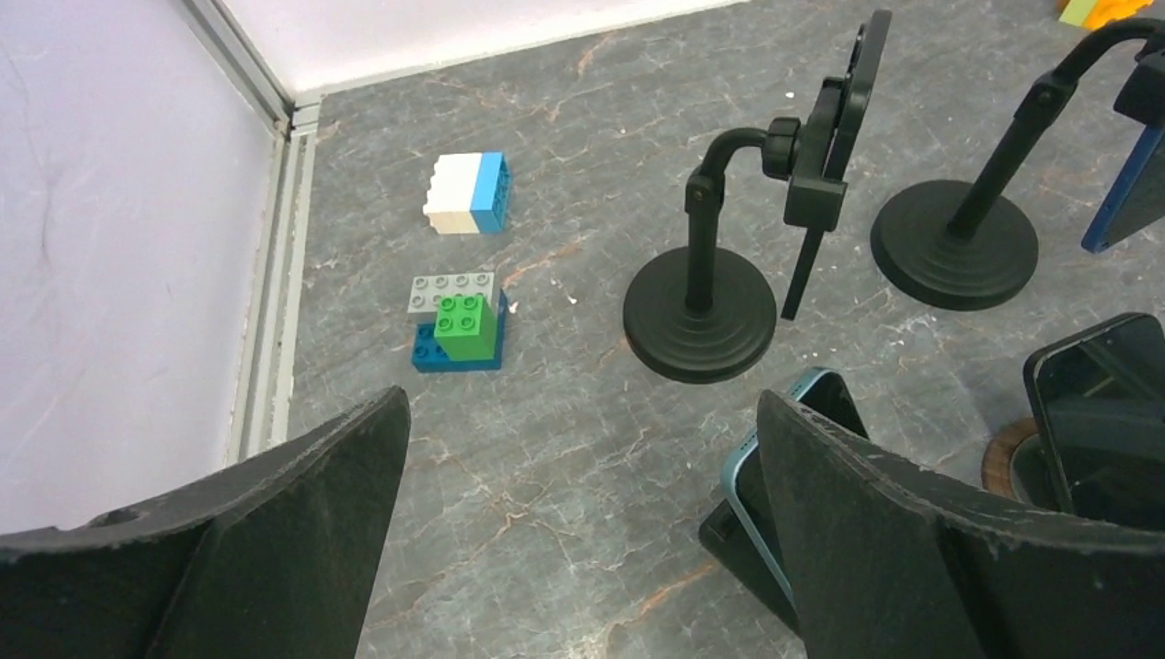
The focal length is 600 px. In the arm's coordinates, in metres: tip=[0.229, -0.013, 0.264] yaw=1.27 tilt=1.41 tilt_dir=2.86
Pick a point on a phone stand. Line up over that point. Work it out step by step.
Phone stand: at (697, 302)
Going straight down, the gripper lands at: (644, 564)
Gap right in the image ≈ 0.047 m
Gap up in the image ≈ 0.169 m
Image right, in the arm's axes = (cos(yaw), sin(yaw)) = (cos(1.27), sin(1.27)) = (0.296, 0.955)
Image up, in the arm's axes = (-sin(yaw), cos(yaw)) = (-0.955, 0.296)
Move = gap right × image right + gap up × image up = 0.047 × (0.296, 0.955) + 0.169 × (-0.955, 0.296) = (-0.147, 0.095) m
Goal = tip + move = (0.229, -0.013) + (-0.147, 0.095) = (0.082, 0.082) m
Length of the move = √((-0.147)² + 0.095²) = 0.175 m
Lined up to begin with (within 0.02 m)? 0.175 ≥ 0.02, so no
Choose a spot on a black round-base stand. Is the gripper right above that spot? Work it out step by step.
Black round-base stand: at (960, 273)
Going straight down, the gripper lands at: (644, 564)
Gap right in the image ≈ 0.236 m
Gap up in the image ≈ 0.184 m
Image right, in the arm's axes = (cos(yaw), sin(yaw)) = (cos(1.27), sin(1.27)) = (0.296, 0.955)
Image up, in the arm's axes = (-sin(yaw), cos(yaw)) = (-0.955, 0.296)
Move = gap right × image right + gap up × image up = 0.236 × (0.296, 0.955) + 0.184 × (-0.955, 0.296) = (-0.106, 0.280) m
Goal = tip + move = (0.229, -0.013) + (-0.106, 0.280) = (0.123, 0.267) m
Length of the move = √((-0.106)² + 0.280²) = 0.299 m
Lined up (within 0.02 m)? 0.299 ≥ 0.02, so no
